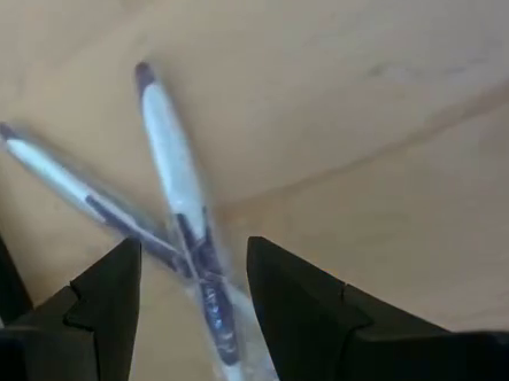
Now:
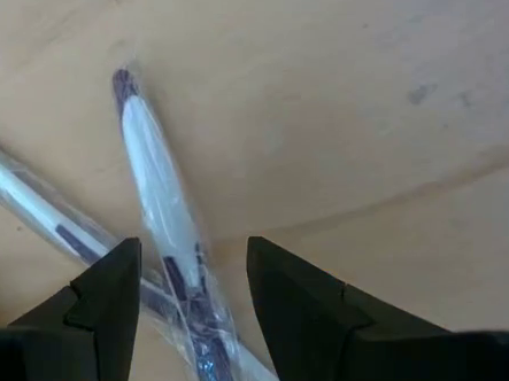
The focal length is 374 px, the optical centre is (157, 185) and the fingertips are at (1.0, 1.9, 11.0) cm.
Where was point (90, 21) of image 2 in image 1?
[114, 26]
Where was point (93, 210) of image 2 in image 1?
[120, 182]
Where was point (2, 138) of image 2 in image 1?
[41, 127]
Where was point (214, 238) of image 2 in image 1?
[221, 200]
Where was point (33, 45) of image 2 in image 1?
[64, 51]
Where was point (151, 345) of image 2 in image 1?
[167, 298]
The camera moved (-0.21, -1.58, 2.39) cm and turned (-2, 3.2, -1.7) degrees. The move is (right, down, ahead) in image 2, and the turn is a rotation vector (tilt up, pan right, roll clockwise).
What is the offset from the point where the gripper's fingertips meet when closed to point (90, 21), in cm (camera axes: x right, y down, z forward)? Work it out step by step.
Same point in image 1: (114, 26)
Lens distortion: small
Without the rotation = (114, 26) rotated by (2, -3.2, 1.7) degrees = (97, 7)
Disparity in y = 7 - 21 = -14 px
Pixels from centre = 7 - 185 = -178 px
Depth = (focal length · move down - pixels from centre · move ahead) / disparity = (374 · (-1.58) - (-178) · 2.39) / (-14) = (-590.92 - (-425.42)) / (-14) = -165.5 / (-14) = 11.8 cm
Right of the camera = (x - centre x) · depth / focal length = (90 - 157) · 11.8 / 374 = -2.1 cm
Down from the camera = (y - centre y) · depth / focal length = (21 - 185) · 11.8 / 374 = -5.2 cm
Offset = (right, down, depth) - fingertips = (-2.1, -5.2, 11.8) - (1.0, 1.9, 11.0) = (-3.1, -7.1, 0.8) cm
Between the fingers? no
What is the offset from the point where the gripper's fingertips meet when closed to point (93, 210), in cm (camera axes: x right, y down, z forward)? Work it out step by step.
Same point in image 1: (120, 182)
Lens distortion: small
Without the rotation = (120, 182) rotated by (2, -3.2, 1.7) degrees = (99, 167)
Disparity in y = 167 - 210 = -43 px
Pixels from centre = 167 - 185 = -18 px
Depth = (focal length · move down - pixels from centre · move ahead) / disparity = (374 · (-1.58) - (-18) · 2.39) / (-43) = (-590.92 - (-43.02)) / (-43) = -547.9 / (-43) = 12.7 cm
Right of the camera = (x - centre x) · depth / focal length = (93 - 157) · 12.7 / 374 = -2.2 cm
Down from the camera = (y - centre y) · depth / focal length = (210 - 185) · 12.7 / 374 = 0.8 cm
Offset = (right, down, depth) - fingertips = (-2.2, 0.8, 12.7) - (1.0, 1.9, 11.0) = (-3.2, -1.1, 1.7) cm
Between the fingers? no
